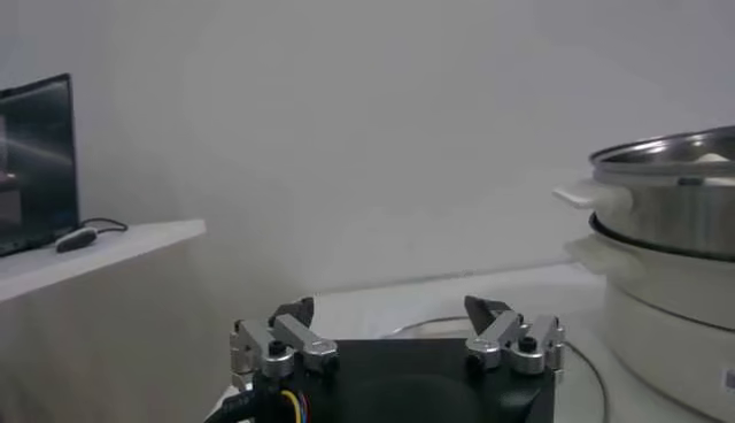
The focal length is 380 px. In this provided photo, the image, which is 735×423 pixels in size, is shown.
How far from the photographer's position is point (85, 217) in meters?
0.775

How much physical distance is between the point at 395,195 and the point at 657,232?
44.3 centimetres

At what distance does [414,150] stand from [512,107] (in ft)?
0.600

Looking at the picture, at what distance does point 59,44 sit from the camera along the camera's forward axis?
705 mm

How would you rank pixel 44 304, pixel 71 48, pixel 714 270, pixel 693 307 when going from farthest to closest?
1. pixel 44 304
2. pixel 71 48
3. pixel 693 307
4. pixel 714 270

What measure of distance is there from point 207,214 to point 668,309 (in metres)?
0.725

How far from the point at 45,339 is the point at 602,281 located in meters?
1.158

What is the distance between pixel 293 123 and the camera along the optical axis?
0.691 meters

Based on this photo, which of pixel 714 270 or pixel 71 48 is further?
pixel 71 48

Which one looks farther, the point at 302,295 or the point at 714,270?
the point at 302,295

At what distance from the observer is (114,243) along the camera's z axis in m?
0.441

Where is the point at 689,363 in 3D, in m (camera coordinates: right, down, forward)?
(0.258, 0.120, 0.303)

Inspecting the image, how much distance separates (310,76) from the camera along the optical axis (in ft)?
2.199

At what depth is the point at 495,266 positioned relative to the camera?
2.330 ft

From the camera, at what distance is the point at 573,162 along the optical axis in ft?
2.153

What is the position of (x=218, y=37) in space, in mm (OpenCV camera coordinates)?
(-273, -318, 672)

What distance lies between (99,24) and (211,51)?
8.69 inches

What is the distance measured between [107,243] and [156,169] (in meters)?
0.334

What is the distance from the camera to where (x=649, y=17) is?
0.597 m

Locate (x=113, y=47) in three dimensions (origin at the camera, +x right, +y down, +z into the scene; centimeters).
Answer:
(-48.1, -31.1, 69.6)

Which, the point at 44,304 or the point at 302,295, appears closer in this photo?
the point at 302,295

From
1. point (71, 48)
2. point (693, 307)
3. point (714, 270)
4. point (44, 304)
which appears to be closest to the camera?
point (714, 270)

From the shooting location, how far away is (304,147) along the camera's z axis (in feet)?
2.292
